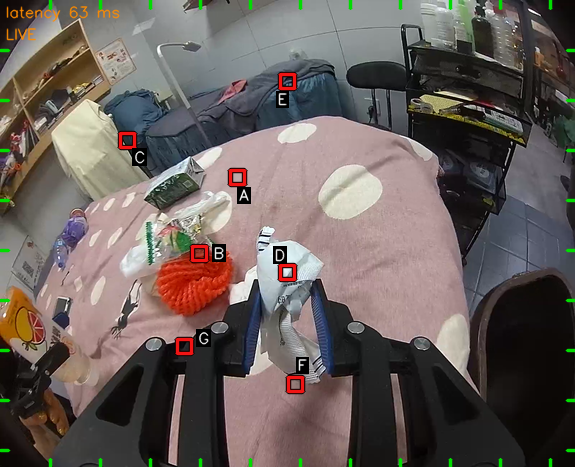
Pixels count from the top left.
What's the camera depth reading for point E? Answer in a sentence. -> Its depth is about 72.2 centimeters.
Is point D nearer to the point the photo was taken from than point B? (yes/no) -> Yes.
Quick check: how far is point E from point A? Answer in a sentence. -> It comes to 65.1 centimeters.
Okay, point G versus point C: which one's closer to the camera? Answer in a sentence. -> Point G is closer.
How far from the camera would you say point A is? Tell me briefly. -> Around 32.4 centimeters.
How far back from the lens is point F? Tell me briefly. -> Close to 13.6 centimeters.
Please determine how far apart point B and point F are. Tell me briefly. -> Around 16.0 centimeters, point to point.
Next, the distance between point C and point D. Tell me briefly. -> Estimated: 235.5 centimeters.
